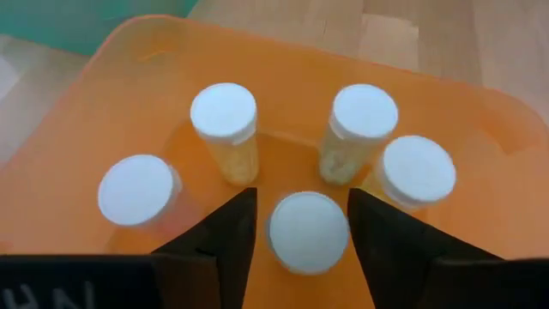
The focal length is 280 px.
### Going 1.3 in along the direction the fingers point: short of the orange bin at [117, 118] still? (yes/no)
Yes.

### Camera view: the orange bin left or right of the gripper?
Left.

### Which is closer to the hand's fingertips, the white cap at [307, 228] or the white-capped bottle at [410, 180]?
The white cap.

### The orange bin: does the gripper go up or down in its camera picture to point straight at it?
Up.

